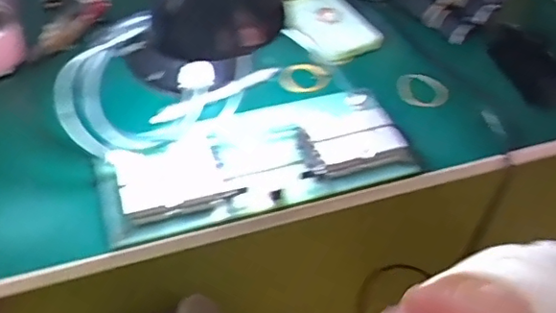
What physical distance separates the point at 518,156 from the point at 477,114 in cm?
5.8

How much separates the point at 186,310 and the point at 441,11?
73.7 centimetres

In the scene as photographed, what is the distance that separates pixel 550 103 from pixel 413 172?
0.201 metres

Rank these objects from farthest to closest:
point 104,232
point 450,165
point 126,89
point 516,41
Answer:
1. point 516,41
2. point 126,89
3. point 450,165
4. point 104,232

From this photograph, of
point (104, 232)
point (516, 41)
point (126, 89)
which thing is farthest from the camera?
point (516, 41)

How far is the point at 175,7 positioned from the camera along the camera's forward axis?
0.434 metres

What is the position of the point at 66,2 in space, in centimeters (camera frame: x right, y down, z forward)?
(-24.2, -17.6, 67.3)

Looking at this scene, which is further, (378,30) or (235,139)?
(378,30)

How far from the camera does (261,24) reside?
44.8cm

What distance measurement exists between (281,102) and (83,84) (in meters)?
0.198

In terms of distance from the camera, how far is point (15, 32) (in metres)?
0.606

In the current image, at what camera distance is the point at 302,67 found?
646 millimetres

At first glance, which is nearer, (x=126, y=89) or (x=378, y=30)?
(x=126, y=89)

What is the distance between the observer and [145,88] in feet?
2.061

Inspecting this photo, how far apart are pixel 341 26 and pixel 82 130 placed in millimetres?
332

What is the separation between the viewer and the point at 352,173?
0.533m

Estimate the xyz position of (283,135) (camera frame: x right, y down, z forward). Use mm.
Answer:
(5, -20, 566)

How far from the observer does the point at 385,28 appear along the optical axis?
686 mm

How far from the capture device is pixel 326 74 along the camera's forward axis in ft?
2.131

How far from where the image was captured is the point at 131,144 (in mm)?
531

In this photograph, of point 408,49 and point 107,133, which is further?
point 408,49

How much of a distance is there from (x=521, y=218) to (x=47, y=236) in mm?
459

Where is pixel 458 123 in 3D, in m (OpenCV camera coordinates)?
(0.184, -0.034, 0.600)
